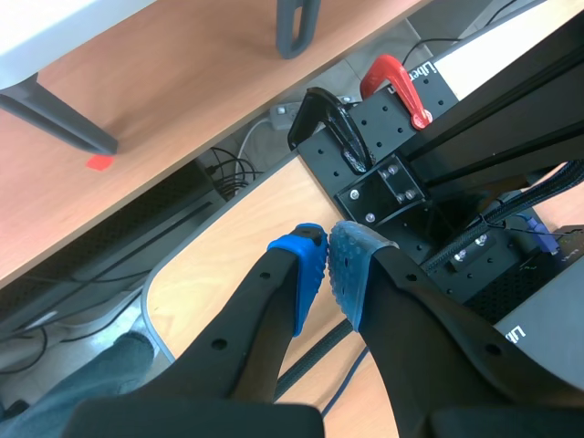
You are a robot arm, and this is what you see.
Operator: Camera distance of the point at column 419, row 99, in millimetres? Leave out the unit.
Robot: 394
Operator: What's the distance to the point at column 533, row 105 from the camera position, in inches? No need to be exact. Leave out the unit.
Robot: 7
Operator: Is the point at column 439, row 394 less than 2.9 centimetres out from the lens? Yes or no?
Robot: no
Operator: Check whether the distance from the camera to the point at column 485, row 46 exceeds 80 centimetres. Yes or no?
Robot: no
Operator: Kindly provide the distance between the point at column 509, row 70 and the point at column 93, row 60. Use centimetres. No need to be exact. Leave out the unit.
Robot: 41
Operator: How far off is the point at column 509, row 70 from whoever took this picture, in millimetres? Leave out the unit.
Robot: 184
